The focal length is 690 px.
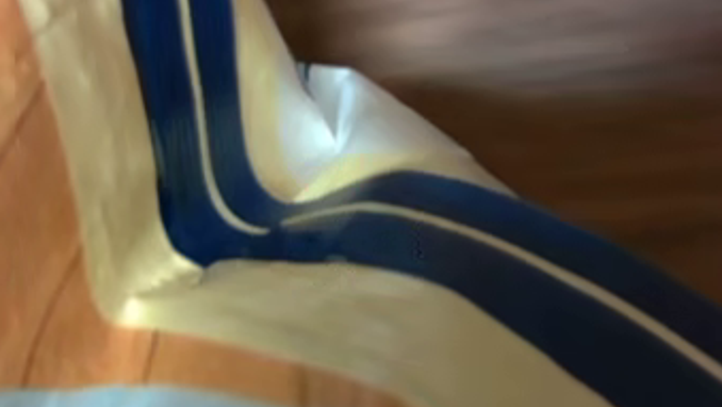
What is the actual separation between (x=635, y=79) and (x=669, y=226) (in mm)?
19

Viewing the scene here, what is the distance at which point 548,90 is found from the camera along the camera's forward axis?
3.70 inches

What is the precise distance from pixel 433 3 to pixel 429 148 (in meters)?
0.019

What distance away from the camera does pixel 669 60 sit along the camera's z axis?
0.089m

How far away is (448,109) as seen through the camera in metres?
0.099

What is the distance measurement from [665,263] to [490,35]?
0.037 meters

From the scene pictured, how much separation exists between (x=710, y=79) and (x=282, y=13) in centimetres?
5.7

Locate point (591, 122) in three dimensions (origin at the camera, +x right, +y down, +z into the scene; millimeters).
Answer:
(29, -10, 93)

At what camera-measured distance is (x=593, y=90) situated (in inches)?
3.63

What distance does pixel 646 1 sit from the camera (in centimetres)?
8.9

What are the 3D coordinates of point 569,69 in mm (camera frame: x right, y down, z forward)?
(26, -17, 93)

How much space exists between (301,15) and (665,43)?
48 millimetres

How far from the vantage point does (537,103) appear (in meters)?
0.095

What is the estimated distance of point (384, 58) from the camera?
0.101m

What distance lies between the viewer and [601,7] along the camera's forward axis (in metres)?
0.091

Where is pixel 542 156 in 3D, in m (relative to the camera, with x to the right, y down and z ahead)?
(0.024, -0.006, 0.095)

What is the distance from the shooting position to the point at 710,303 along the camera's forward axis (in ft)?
0.297
